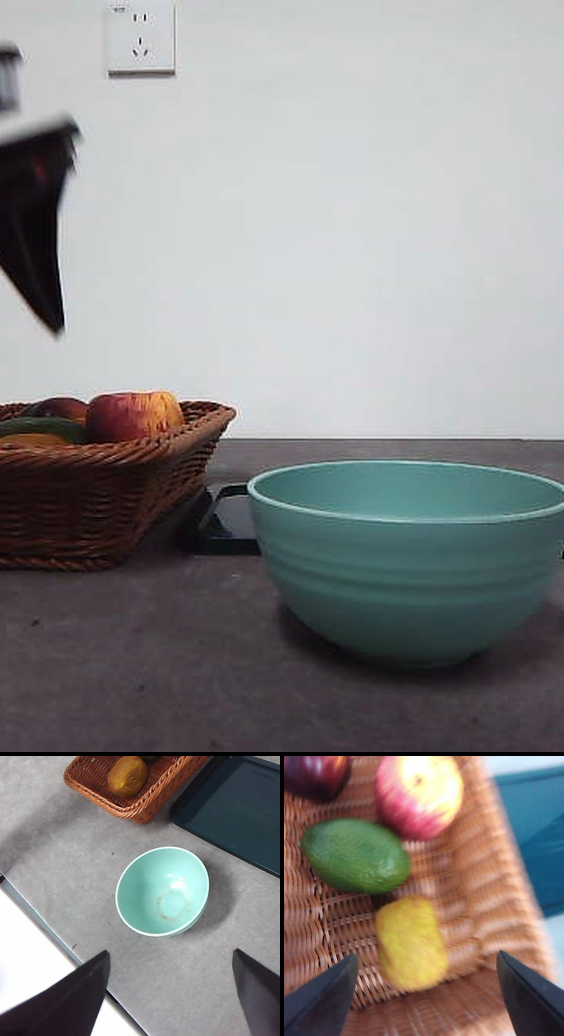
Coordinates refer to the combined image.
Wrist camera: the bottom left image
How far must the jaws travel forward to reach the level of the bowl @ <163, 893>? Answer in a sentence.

In the gripper's forward direction, the gap from the tips to the bowl @ <163, 893> measures 25.1 centimetres.

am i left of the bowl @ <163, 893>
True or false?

false

